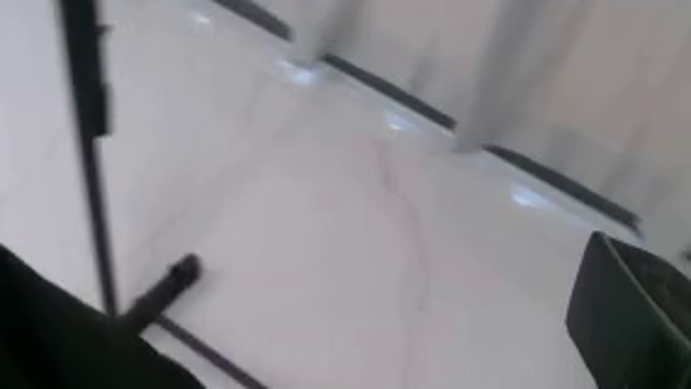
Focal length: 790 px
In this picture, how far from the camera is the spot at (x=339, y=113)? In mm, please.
approx. 1689 mm
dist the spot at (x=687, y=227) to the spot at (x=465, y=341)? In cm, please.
approx. 43.8 cm
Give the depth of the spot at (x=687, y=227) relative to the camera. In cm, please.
approx. 146.4 cm
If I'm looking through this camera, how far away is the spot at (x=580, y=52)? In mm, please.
approx. 1501 mm
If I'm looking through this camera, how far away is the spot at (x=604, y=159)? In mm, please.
approx. 1573 mm
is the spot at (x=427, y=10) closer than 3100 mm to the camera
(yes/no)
yes
